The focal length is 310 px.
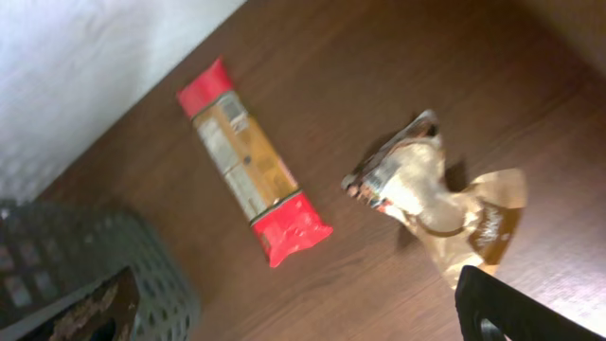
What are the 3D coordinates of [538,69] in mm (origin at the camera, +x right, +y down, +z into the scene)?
(305, -128, 390)

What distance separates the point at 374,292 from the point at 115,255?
0.331 meters

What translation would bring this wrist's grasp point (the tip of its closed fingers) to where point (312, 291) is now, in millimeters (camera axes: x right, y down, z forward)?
(18, 134, 332)

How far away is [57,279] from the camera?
281 mm

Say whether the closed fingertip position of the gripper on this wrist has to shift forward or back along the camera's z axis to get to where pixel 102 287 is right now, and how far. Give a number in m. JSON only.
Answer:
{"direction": "back", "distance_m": 0.018}

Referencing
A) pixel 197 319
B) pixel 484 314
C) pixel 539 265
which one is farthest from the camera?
pixel 197 319

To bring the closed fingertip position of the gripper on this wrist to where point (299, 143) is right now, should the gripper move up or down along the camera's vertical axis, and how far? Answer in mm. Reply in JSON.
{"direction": "up", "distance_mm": 73}

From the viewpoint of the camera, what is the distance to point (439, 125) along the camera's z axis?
1.347 ft

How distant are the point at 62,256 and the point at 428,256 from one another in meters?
0.418

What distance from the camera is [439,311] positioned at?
0.389 meters

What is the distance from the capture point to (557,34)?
38.9cm

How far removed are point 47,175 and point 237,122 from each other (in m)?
0.367

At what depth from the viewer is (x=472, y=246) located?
0.324 meters

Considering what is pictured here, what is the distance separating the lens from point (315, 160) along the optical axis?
0.443 meters

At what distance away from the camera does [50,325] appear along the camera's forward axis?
0.061 meters

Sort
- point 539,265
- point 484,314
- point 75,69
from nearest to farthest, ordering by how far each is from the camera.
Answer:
1. point 484,314
2. point 539,265
3. point 75,69

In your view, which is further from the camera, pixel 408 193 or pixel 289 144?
pixel 289 144

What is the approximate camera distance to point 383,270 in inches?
16.07

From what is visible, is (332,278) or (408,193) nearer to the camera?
(408,193)

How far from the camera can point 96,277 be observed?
321mm

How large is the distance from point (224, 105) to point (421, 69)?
0.930ft

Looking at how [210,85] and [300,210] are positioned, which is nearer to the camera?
[300,210]

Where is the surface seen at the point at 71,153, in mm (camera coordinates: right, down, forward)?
(-394, -27, 524)

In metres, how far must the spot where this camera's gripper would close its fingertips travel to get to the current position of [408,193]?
0.308

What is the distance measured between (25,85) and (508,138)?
24.21 inches

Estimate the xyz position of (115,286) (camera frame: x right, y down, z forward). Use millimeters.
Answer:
(-48, 30, 79)

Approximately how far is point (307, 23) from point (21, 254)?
0.441m
